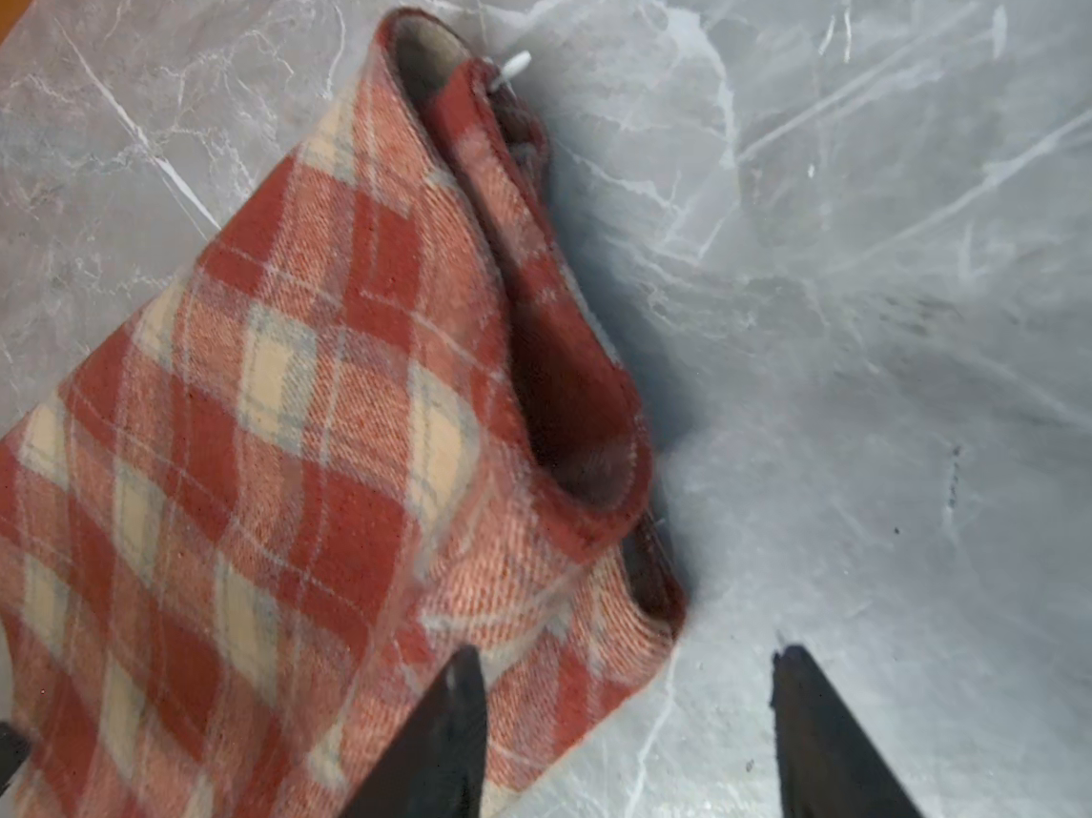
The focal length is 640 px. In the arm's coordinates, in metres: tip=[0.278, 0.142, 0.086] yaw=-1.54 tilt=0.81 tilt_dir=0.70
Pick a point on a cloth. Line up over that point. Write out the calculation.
Cloth: at (329, 477)
Going straight down, the gripper lands at: (791, 572)
Offset right in the image ~ -0.148 m
Offset up in the image ~ 0.017 m
Image right, in the arm's axes = (cos(yaw), sin(yaw)) = (cos(-1.54), sin(-1.54)) = (0.031, -1.000)
Image up, in the arm's axes = (-sin(yaw), cos(yaw)) = (1.000, 0.031)
Move = offset right * image right + offset up * image up = -0.148 * (0.031, -1.000) + 0.017 * (1.000, 0.031) = (0.012, 0.149) m
Goal = tip + move = (0.278, 0.142) + (0.012, 0.149) = (0.290, 0.291) m
Length of the move = sqrt(0.012**2 + 0.149**2) = 0.149 m
Lined up before the move (within 0.02 m)? 0.149 >= 0.02, so no
